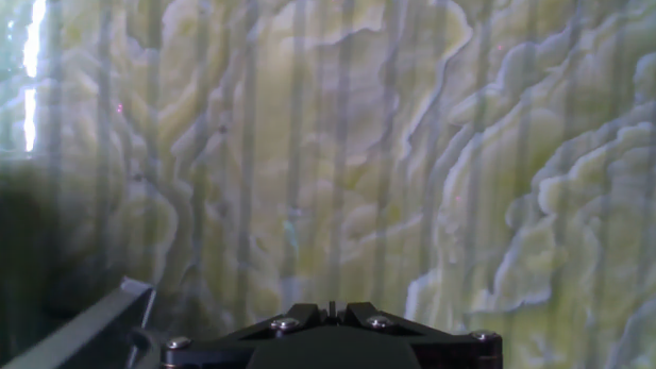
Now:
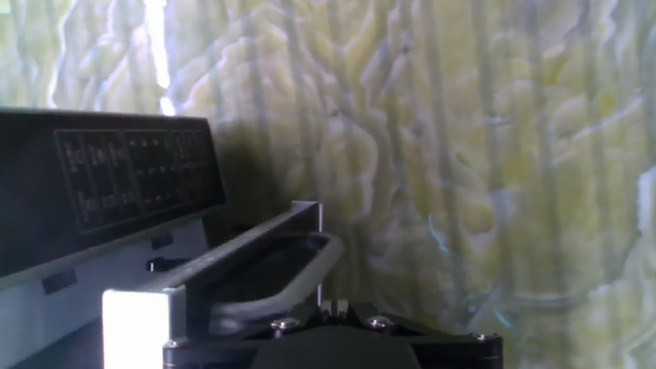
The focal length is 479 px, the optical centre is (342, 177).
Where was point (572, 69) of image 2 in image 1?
[369, 179]
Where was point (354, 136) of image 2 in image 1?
[155, 204]
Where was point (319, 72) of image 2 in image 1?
[128, 133]
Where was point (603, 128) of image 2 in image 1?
[387, 235]
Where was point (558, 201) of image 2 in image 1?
[341, 296]
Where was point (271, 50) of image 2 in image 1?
[78, 99]
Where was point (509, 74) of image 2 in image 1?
[315, 173]
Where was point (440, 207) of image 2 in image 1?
[232, 289]
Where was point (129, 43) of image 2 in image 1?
out of view
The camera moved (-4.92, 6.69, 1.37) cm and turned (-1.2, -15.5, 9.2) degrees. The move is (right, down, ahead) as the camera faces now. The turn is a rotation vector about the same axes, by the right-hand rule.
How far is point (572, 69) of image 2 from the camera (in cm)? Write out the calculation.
In image 1: (369, 179)
Lens distortion: small
Corrected for the turn = (369, 179) rotated by (1.2, 15.5, -9.2) degrees = (503, 153)
Parallax in y = 153 - 69 = 84 px
Pixels from centre = 153 - 177 = -24 px
Depth = (focal length * move down - pixels from centre * move ahead) / parallax = (479 * 6.69 - (-24) * 1.37) / 84 = (3204.51 - (-32.88)) / 84 = 3237.39 / 84 = 38.5 cm
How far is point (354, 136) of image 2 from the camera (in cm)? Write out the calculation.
In image 1: (155, 204)
Lens distortion: small
Corrected for the turn = (155, 204) rotated by (1.2, 15.5, -9.2) degrees = (298, 210)
Parallax in y = 210 - 136 = 74 px
Pixels from centre = 210 - 177 = 33 px
Depth = (focal length * move down - pixels from centre * move ahead) / parallax = (479 * 6.69 - 33 * 1.37) / 74 = (3204.51 - 45.21) / 74 = 3159.3 / 74 = 42.7 cm
